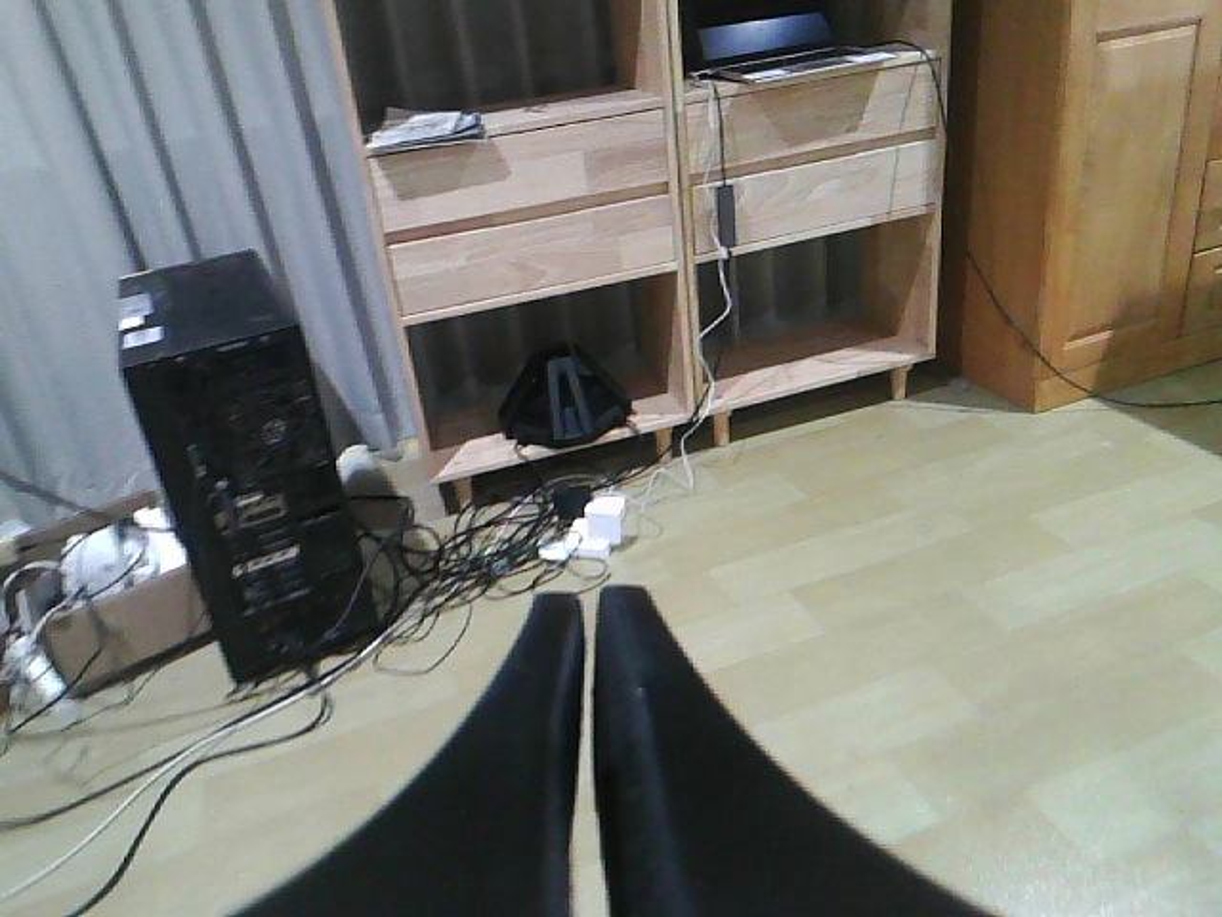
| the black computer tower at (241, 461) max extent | 0.77 m |
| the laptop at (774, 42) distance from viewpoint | 1.94 m |
